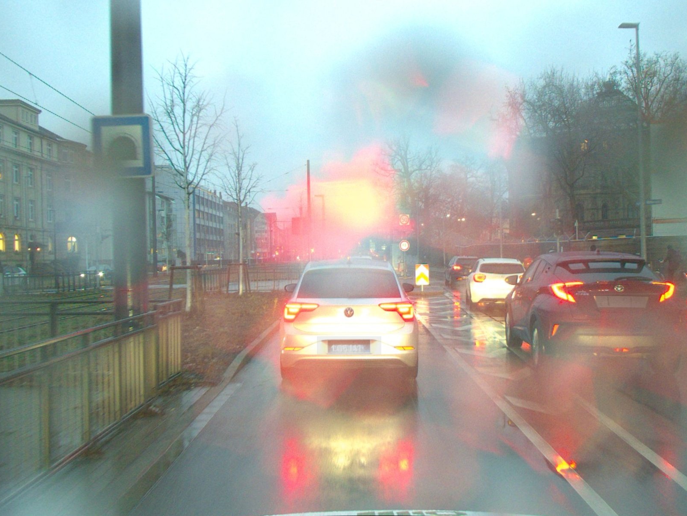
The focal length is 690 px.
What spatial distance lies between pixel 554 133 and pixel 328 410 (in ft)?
166

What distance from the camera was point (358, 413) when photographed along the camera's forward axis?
304 inches

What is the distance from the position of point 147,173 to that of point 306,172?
5.32ft

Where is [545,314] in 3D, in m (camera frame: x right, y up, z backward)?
(2.45, -0.65, -8.33)

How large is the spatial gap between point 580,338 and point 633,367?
661 mm

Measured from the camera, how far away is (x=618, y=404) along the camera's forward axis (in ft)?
26.0

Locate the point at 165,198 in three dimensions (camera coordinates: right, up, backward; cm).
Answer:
(-182, 58, -717)

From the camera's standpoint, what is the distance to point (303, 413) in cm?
769

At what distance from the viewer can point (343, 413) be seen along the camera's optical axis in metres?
7.64

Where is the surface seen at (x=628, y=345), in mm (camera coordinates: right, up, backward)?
(3319, -978, -7943)

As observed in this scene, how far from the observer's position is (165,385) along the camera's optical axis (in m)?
7.19

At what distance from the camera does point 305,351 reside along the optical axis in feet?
25.6

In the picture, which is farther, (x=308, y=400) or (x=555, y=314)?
(x=555, y=314)

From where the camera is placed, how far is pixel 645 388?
7828mm

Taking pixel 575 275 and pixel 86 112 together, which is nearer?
pixel 86 112

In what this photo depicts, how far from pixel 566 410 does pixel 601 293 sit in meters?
1.37

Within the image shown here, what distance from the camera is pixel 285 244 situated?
773cm

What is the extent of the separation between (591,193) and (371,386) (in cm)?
339

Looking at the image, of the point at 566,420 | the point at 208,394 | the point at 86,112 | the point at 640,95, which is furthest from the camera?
the point at 640,95

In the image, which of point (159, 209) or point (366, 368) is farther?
point (366, 368)

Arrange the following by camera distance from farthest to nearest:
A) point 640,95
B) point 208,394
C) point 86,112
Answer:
point 640,95
point 208,394
point 86,112

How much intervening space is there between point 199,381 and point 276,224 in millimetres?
2163

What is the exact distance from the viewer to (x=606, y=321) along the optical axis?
7996mm
